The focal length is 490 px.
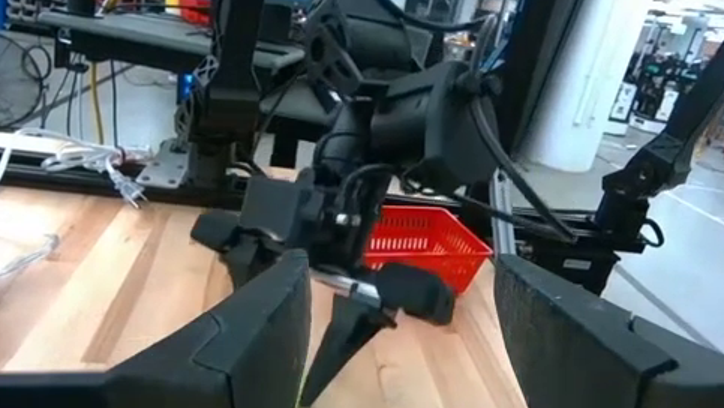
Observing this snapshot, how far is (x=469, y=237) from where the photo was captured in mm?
552

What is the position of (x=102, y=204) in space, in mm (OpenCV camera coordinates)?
(-300, 1, 557)

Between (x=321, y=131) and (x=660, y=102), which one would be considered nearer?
(x=321, y=131)

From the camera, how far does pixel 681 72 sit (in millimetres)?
4442

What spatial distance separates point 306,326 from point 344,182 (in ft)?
0.711

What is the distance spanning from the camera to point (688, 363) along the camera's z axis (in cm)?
6.1

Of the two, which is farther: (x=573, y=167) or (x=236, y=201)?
(x=573, y=167)

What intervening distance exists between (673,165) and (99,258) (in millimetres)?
714

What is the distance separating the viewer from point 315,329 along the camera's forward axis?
16.95 inches

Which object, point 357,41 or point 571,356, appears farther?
point 357,41

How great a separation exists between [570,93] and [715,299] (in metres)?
1.906

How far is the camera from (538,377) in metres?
0.087

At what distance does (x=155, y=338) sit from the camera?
38.0 cm

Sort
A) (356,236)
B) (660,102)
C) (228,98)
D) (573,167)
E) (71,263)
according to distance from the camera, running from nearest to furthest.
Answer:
(356,236)
(71,263)
(228,98)
(573,167)
(660,102)

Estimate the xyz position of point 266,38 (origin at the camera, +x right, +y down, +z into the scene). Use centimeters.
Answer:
(-21.8, -37.7, 109.0)

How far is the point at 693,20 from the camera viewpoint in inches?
168.87

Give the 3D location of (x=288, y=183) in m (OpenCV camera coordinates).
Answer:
(-0.043, -0.012, 0.281)

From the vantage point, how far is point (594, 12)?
366.5 cm

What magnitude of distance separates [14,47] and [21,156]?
147.36 inches

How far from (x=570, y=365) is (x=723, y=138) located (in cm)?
600.3

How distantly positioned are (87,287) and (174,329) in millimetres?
94

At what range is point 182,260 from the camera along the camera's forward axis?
1.597 feet

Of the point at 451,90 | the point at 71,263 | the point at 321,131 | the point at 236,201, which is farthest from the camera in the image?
the point at 321,131
